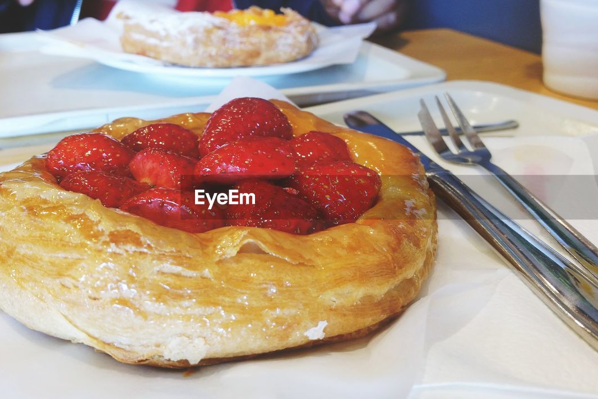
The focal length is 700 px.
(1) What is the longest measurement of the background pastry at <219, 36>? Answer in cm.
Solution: 11.7 cm
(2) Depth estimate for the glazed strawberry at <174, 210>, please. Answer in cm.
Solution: 20.0 cm
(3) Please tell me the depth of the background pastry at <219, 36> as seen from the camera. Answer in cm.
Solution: 41.3 cm
